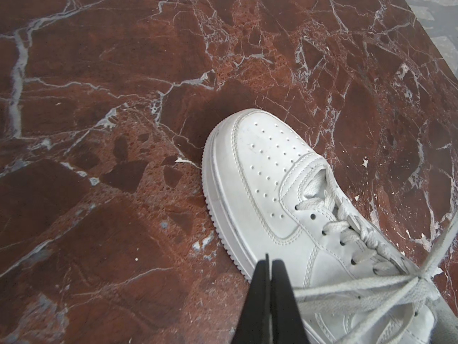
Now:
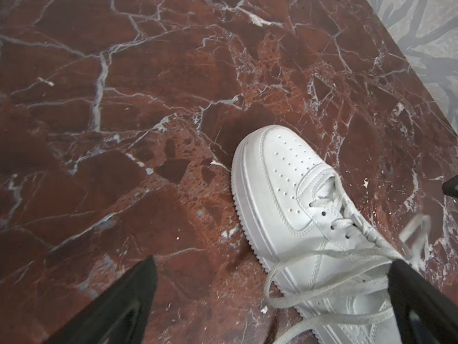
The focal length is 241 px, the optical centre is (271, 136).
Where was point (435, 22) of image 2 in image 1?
out of view
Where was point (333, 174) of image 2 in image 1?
[324, 166]
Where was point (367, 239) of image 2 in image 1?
[366, 245]
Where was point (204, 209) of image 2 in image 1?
[170, 219]
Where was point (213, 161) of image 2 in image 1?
[179, 159]
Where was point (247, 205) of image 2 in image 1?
[221, 211]
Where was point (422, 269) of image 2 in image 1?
[428, 250]
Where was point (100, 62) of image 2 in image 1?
[16, 44]
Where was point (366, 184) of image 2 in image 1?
[365, 163]
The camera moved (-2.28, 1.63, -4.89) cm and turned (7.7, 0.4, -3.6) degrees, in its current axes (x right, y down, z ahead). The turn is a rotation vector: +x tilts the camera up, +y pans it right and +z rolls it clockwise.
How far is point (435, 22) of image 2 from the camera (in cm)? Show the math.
In image 1: out of view, so can't triangulate
Estimated depth ~ 63.5 cm
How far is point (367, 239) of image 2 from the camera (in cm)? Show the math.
In image 1: (366, 245)
Lens distortion: small, but non-square pixels can throw off triangulation
Estimated depth ~ 20.2 cm
